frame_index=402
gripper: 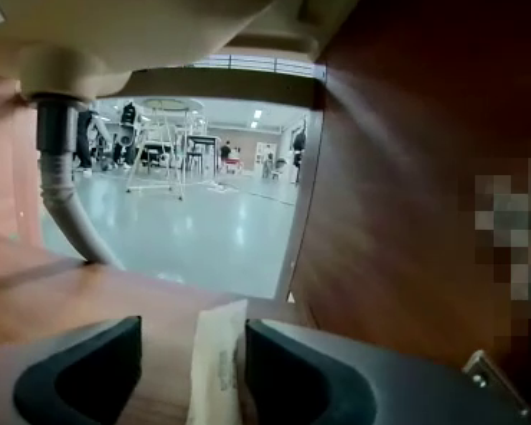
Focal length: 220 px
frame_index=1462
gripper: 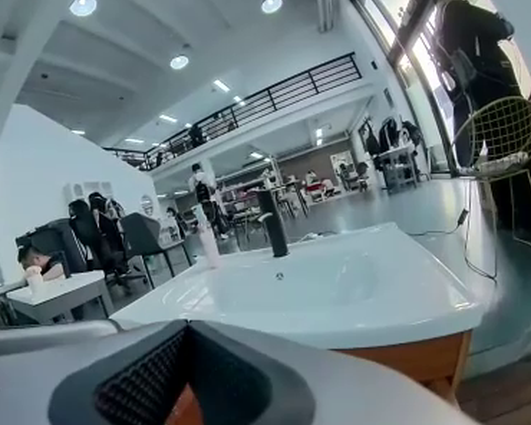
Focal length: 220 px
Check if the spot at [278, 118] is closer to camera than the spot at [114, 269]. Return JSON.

{"value": false}

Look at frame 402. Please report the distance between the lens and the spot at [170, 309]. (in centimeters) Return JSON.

{"value_cm": 18.7}

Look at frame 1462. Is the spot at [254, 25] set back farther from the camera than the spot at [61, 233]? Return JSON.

{"value": true}

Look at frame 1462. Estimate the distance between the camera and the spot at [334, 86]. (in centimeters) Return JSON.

{"value_cm": 551.8}

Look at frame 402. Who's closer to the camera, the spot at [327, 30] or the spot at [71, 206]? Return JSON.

{"value": "spot at [71, 206]"}

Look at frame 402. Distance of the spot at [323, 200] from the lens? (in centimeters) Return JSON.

{"value_cm": 26.7}

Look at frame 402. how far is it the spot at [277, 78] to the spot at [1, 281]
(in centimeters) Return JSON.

{"value_cm": 45.4}

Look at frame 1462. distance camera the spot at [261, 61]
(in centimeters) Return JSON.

{"value_cm": 601.4}

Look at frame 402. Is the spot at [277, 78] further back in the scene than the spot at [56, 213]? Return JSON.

{"value": true}

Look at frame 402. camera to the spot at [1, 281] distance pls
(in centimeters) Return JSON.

{"value_cm": 11.5}

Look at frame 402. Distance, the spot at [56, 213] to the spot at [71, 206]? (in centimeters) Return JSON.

{"value_cm": 1.7}

